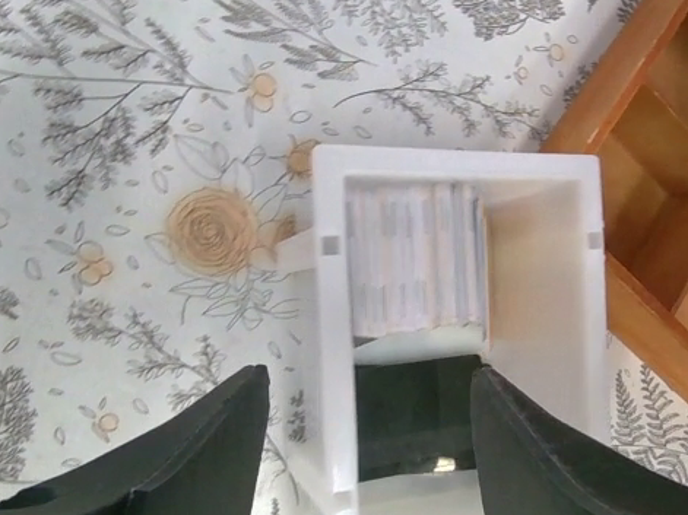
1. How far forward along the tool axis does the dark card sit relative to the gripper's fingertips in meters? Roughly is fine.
0.07
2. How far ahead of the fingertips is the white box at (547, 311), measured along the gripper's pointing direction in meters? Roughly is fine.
0.09
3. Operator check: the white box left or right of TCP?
right
